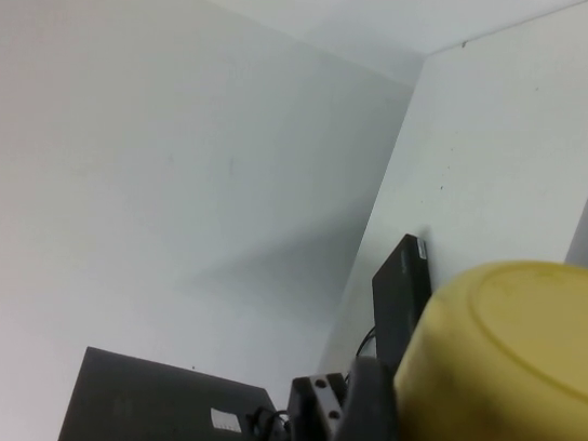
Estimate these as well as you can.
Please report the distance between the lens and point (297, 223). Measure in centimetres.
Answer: 126.7
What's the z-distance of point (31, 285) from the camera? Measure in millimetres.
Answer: 1129
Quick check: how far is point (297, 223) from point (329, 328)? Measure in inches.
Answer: 8.9
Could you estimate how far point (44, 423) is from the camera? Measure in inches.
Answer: 45.9
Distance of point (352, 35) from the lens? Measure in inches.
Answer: 44.9
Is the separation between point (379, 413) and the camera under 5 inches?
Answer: Yep
